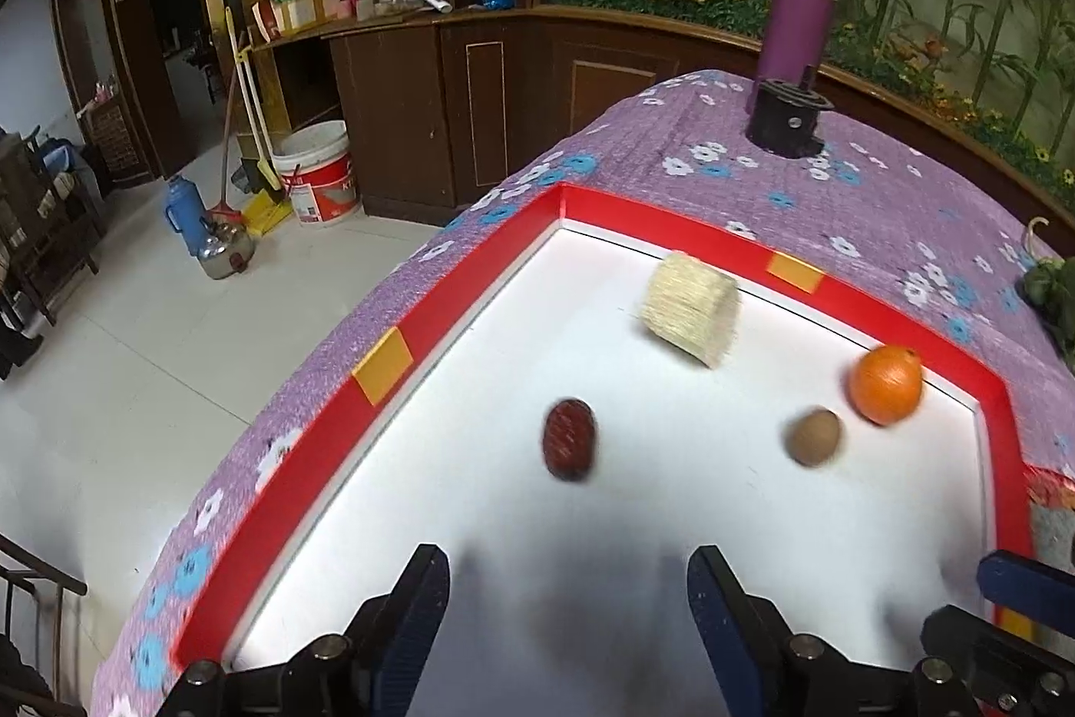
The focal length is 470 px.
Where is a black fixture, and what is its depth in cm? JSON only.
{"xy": [789, 114], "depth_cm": 29.6}
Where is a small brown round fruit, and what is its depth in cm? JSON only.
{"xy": [814, 435], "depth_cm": 15.0}
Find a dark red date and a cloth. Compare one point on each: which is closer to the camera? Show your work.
Dark red date: pixel (568, 439), depth ≈ 14.5 cm
Cloth: pixel (843, 187), depth ≈ 30.9 cm
Depths: 14.5 < 30.9
Closer to the camera: dark red date
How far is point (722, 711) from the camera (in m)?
0.116
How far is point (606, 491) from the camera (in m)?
0.153
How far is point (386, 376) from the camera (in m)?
0.158
